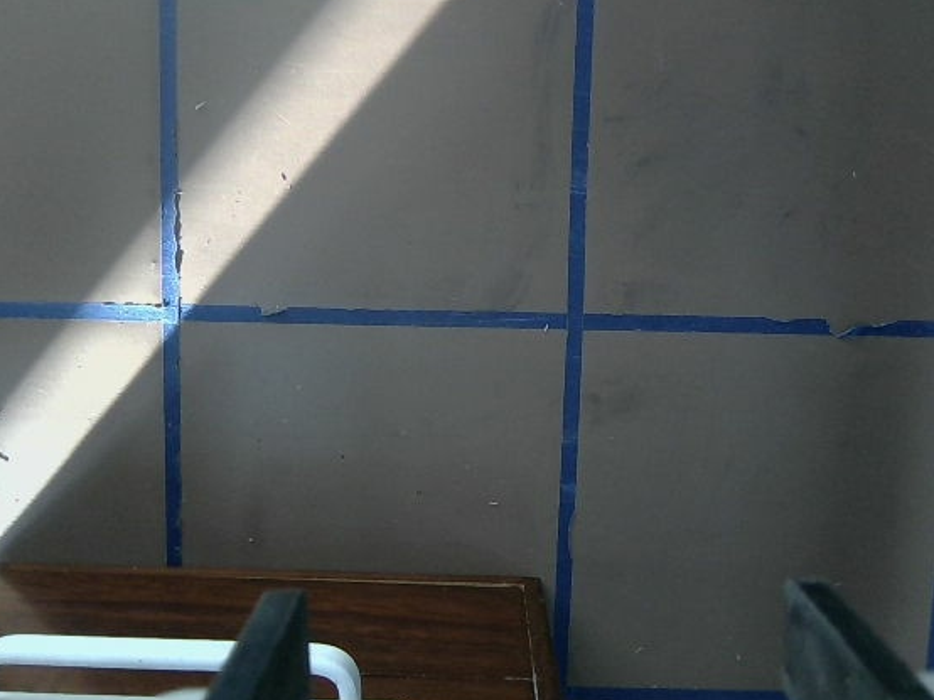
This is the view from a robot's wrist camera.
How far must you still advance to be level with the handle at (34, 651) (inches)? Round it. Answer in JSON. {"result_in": 6}
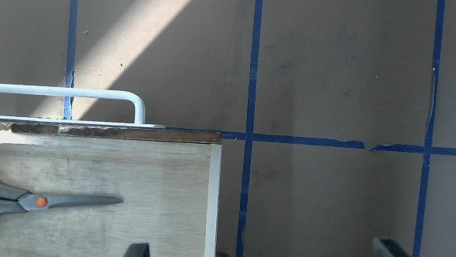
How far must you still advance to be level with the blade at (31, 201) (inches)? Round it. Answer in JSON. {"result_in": 8}
